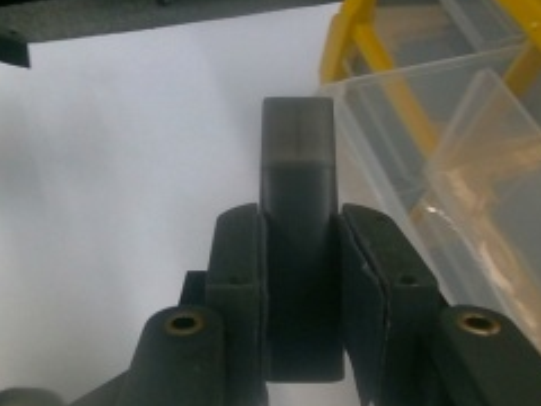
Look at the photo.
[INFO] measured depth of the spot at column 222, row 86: 45.1 cm
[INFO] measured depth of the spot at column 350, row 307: 9.1 cm
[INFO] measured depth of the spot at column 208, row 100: 44.0 cm
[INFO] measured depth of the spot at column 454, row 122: 22.5 cm
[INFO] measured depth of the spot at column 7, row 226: 35.3 cm
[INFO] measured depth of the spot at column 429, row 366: 7.3 cm
